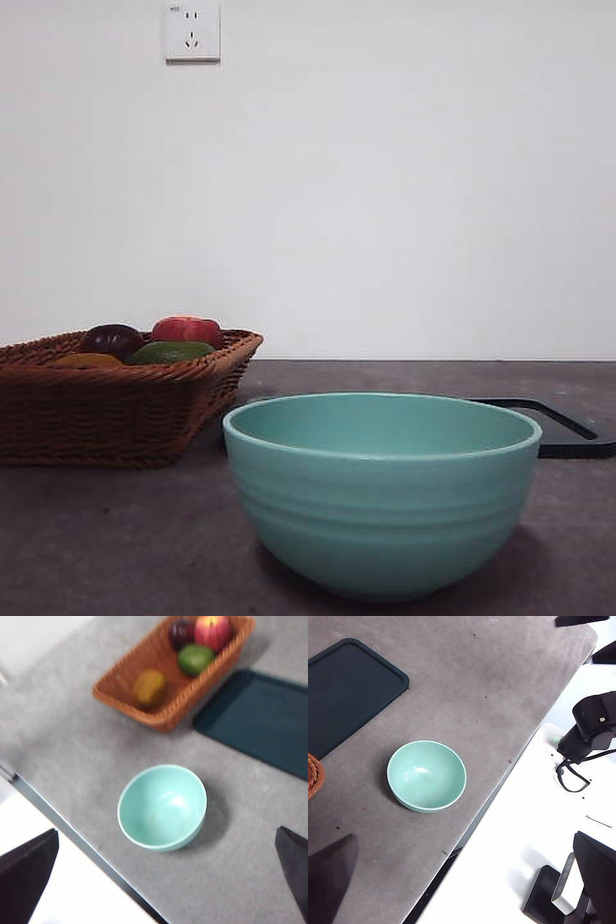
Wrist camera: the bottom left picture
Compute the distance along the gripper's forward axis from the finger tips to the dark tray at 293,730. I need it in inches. 13.4 inches.
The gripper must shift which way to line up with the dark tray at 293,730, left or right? Right.
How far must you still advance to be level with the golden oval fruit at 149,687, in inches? 16.9 inches.
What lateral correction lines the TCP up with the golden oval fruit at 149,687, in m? Left: 0.031 meters.
